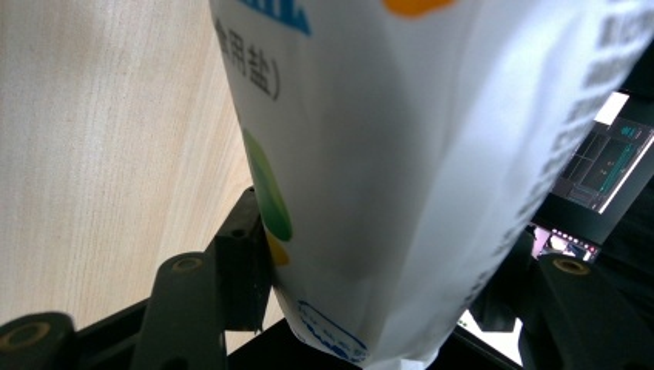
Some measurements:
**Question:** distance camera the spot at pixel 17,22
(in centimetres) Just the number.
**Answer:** 11.8

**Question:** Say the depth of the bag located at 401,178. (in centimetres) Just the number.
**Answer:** 4.9

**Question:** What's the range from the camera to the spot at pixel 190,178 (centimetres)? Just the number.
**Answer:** 21.2

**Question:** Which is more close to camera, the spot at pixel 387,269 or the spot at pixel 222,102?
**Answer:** spot at pixel 387,269

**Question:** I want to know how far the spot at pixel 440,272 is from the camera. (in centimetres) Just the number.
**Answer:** 6.1

